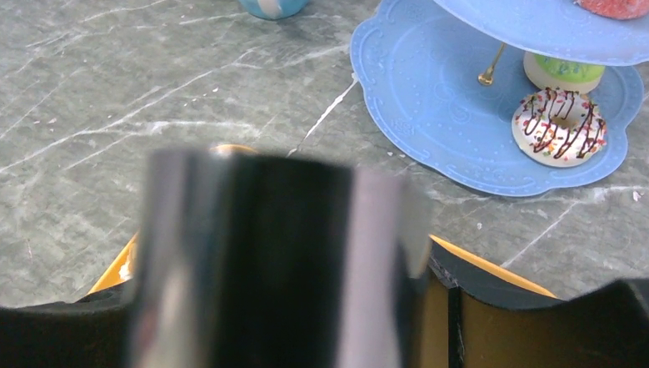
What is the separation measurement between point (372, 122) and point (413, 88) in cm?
5.3

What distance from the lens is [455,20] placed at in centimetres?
37.6

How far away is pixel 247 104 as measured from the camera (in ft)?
1.10

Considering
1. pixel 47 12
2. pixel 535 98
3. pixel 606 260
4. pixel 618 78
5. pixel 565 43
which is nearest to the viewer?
pixel 565 43

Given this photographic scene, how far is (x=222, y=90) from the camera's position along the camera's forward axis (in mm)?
344

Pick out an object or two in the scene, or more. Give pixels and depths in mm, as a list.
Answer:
- sprinkled white doughnut (558, 127): 279 mm
- green-topped cupcake (564, 72): 307 mm

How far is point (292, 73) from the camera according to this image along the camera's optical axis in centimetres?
35.3

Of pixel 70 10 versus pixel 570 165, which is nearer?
pixel 570 165

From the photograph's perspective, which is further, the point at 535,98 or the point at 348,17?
the point at 348,17

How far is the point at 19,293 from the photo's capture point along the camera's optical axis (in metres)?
0.27

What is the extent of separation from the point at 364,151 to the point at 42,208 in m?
0.26

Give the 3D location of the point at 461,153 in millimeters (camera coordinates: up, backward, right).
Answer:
(26, -303, 117)

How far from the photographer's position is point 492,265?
26.0 centimetres

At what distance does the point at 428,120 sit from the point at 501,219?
0.341 ft

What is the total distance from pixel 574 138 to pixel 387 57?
0.583ft

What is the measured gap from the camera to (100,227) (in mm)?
286

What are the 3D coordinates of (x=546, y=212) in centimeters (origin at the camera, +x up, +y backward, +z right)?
(-2.3, -28.4, 18.1)

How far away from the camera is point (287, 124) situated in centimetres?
32.6
